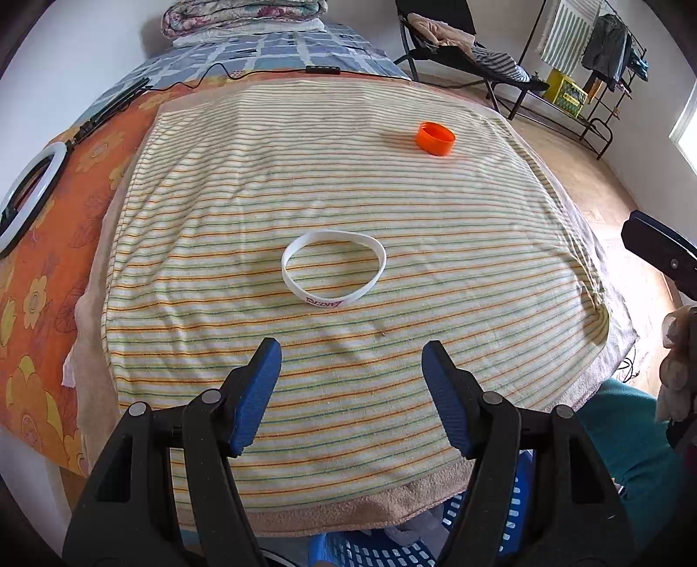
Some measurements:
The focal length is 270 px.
**Question:** depth of point (321, 327)
**Answer:** 166 millimetres

**Question:** From where the camera is, is point (346, 293) the more distant one compared to point (350, 397)? (yes/no)
**Answer:** yes

**Question:** Checking: how far is point (466, 143) from my camera right now?
**Answer:** 315 millimetres

**Question:** Q: distance between point (321, 327) and point (350, 397)?
**Answer:** 47 millimetres

**Question:** Tell me the distance from the viewpoint to point (482, 184).
**Answer:** 274 millimetres

**Question:** So how far away from us is point (259, 260) in this picture?
**Answer:** 182 millimetres

**Question:** distance from camera to point (338, 319)?
**Answer:** 170 millimetres

